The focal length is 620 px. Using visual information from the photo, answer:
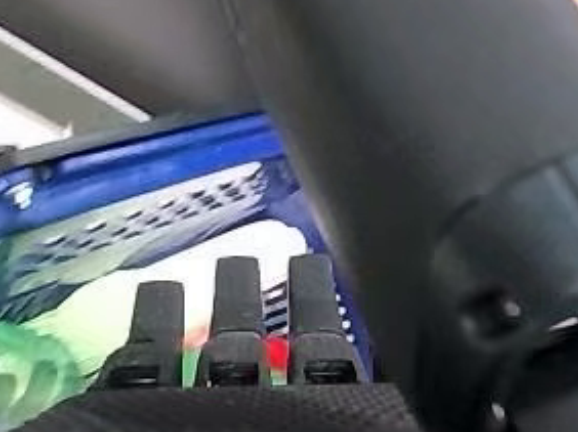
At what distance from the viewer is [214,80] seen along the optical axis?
64.1 centimetres

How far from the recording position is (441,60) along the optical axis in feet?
0.199

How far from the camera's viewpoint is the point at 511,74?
0.058 metres

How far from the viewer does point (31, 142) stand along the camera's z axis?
2.110ft

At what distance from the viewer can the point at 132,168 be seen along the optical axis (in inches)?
14.13

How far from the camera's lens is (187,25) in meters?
0.573
